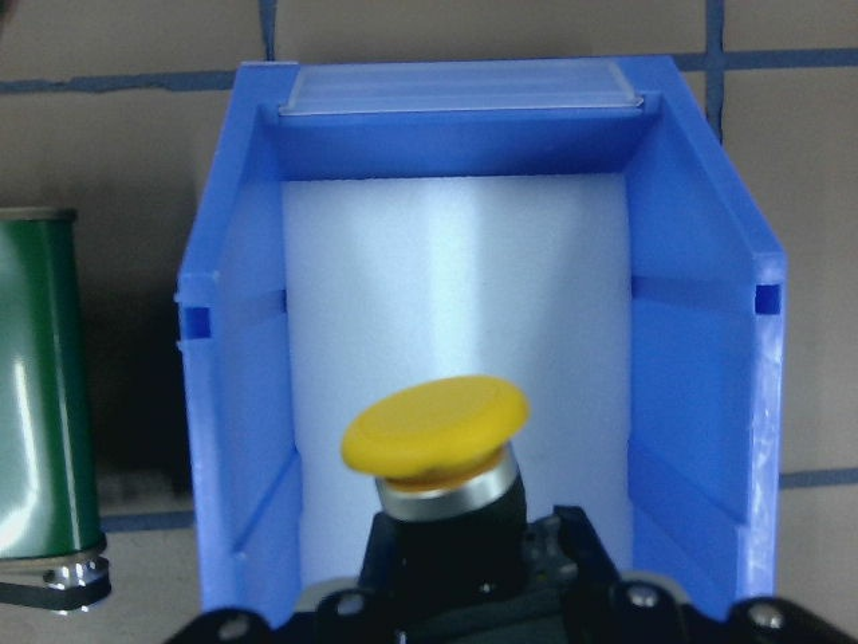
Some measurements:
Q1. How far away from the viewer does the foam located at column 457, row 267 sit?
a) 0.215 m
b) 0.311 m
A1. b

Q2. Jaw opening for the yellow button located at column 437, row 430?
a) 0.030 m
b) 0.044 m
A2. b

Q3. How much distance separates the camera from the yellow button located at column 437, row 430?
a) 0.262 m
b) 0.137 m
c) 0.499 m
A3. b

